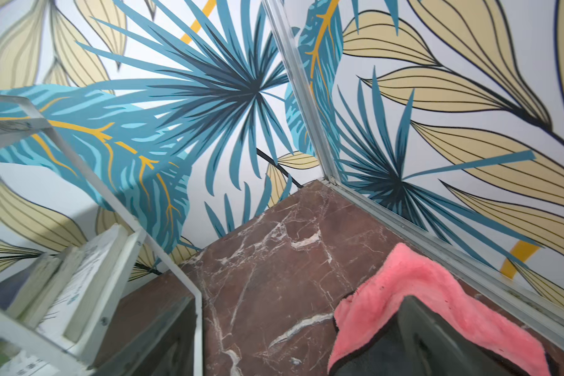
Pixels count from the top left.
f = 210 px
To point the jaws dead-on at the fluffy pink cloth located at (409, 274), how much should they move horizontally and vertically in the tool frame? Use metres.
0.128 m right, 0.106 m down.

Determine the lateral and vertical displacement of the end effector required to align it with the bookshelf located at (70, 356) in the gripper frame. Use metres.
0.174 m left, 0.094 m down.

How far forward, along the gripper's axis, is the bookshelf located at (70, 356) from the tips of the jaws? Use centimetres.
2.6 cm.

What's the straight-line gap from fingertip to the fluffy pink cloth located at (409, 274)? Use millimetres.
201 mm.

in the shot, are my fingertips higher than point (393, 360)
Yes.

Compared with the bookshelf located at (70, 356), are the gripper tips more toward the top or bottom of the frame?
Top.

